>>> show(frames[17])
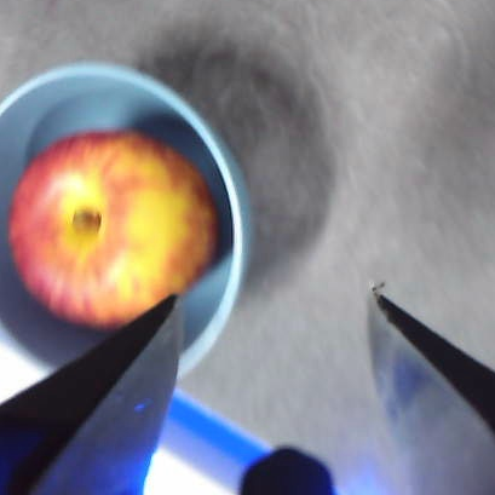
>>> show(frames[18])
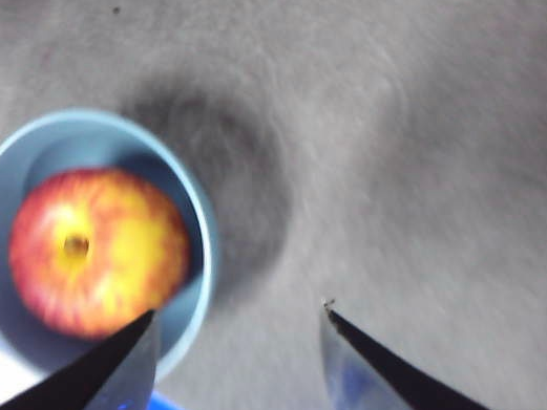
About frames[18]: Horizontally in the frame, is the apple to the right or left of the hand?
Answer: Left.
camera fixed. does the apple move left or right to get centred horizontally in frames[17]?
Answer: Right.
